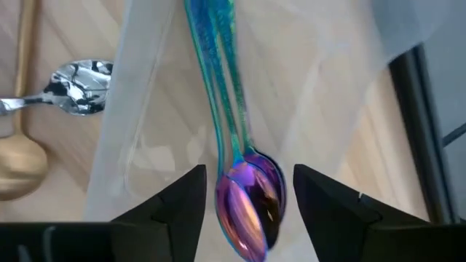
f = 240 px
1. What is the distance between the camera and the teal-handled iridescent spoon located at <256, 157>? Report lengths in cm. Leave out the unit.
18.4
2. From the fingertips, how would one move along the gripper's axes to arrive at the silver spoon located at <75, 91>? Report lengths in cm. Leave out the unit. Count left and up and forward as positive.
+10.7, +2.8, +4.8
3. Relative to my fingertips, how far to the side is the teal-handled iridescent spoon located at <256, 157>? Report lengths in cm. Leave out the unit. Count left as positive.
-0.9
